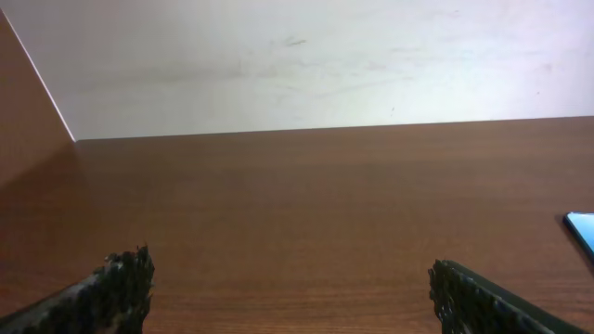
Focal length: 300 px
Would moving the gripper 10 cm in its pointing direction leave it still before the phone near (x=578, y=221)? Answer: yes
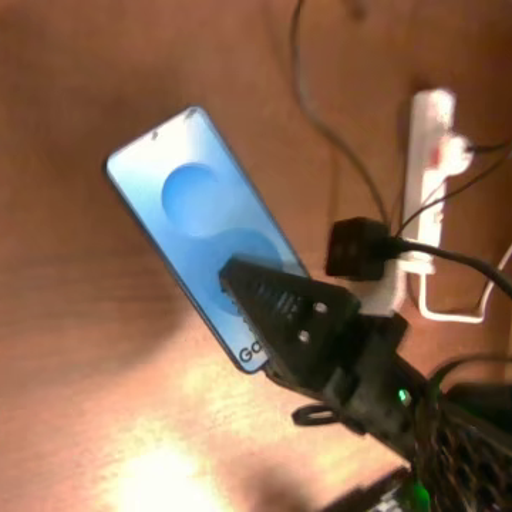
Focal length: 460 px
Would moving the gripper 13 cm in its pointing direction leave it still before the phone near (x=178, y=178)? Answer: yes
